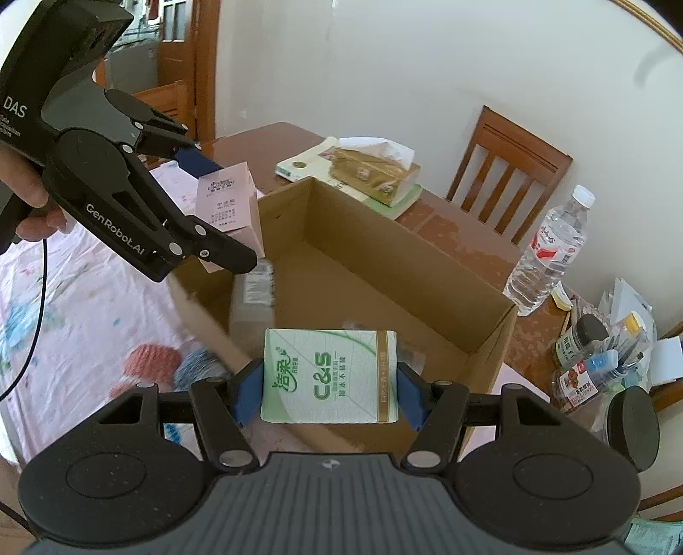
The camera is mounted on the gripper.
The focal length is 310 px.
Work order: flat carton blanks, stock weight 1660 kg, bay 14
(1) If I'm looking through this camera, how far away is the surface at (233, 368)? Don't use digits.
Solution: Twenty-five centimetres.
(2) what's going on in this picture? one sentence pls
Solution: Two black grippers, one of them hand-held, each hold a small pack near an open cardboard box on a cluttered table.
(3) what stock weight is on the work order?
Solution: 1660 kg
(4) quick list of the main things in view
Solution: grippers, cardboard box, tissue packs, water bottle, jars, wooden chairs, table
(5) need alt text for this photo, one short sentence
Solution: A gripper holds a green and white pack over an open cardboard box on a table.
